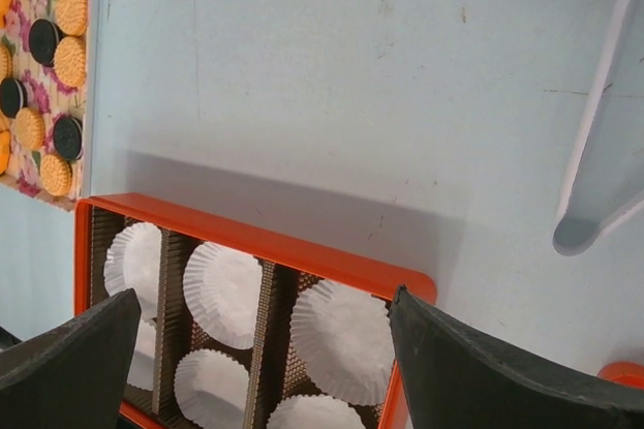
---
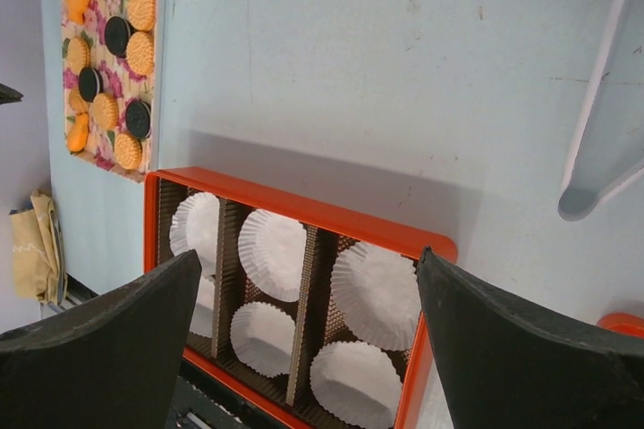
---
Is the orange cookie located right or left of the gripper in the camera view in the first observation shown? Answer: left
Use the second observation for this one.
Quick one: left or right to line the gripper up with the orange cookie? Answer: left
